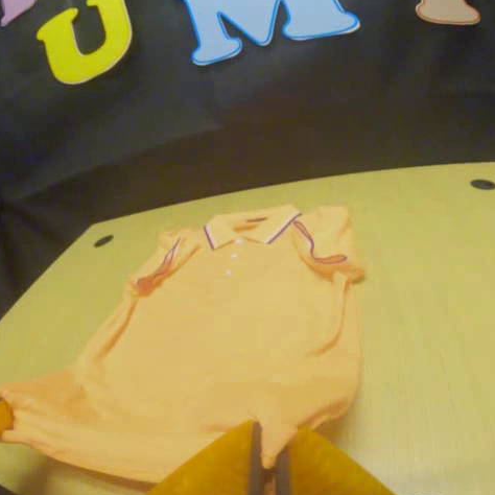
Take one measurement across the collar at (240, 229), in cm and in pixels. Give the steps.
True size ≈ 15.2 cm
Edge pixels: (205, 235), (290, 222)
Size in pixels = √((290 − 205)² + (235 − 222)²) = 86 px
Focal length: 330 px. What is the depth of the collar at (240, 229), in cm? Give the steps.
Distance = focal length × true size ÷ size in pixels = 330 × 15.2 ÷ 86 = 58.3 cm
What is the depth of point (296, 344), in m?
0.340
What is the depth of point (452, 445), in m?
0.208
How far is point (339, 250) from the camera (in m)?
0.444
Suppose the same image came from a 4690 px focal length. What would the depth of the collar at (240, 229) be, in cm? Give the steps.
Distance = focal length × true size ÷ size in pixels = 4690 × 15.2 ÷ 86 = 828.9 cm
